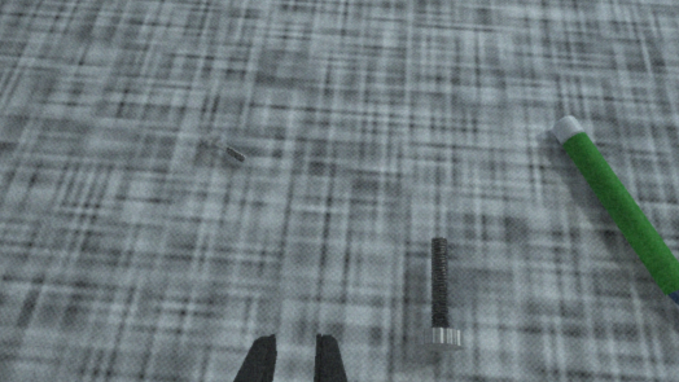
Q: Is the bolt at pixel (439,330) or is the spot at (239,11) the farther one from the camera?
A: The spot at (239,11), I'd say.
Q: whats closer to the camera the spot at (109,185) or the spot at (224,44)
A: Going with the spot at (109,185).
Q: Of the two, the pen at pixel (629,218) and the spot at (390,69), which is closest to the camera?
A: Going with the pen at pixel (629,218).
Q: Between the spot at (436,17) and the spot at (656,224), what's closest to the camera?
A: The spot at (656,224) is closer.
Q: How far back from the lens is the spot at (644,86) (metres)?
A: Looks like 0.215 m.
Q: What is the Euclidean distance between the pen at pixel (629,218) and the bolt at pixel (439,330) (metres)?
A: Estimated: 0.083 m.
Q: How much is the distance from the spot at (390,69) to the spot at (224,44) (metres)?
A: I'd say 0.074 m.
